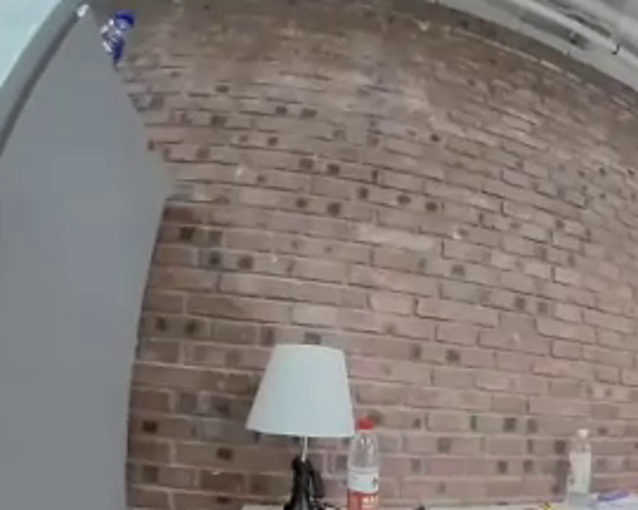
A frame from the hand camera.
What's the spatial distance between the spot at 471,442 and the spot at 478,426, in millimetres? ~48 mm
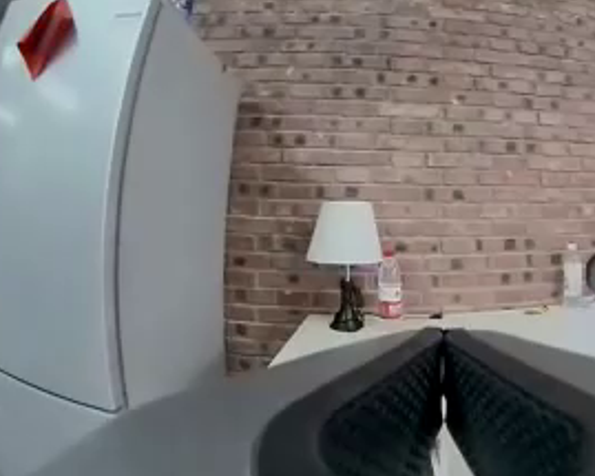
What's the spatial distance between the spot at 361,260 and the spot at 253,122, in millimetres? ~635 mm
